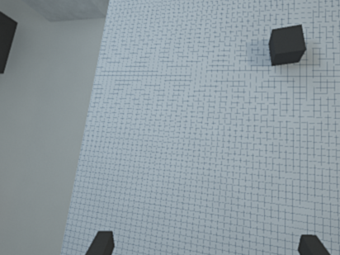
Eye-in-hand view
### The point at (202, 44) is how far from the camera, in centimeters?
42.6 centimeters.

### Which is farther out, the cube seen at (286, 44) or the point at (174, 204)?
The point at (174, 204).

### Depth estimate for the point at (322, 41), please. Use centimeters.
35.8 centimeters.

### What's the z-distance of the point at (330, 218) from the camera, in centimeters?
31.5 centimeters.

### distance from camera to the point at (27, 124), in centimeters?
155.4 centimeters.

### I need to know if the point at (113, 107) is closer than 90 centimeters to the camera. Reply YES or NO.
YES.

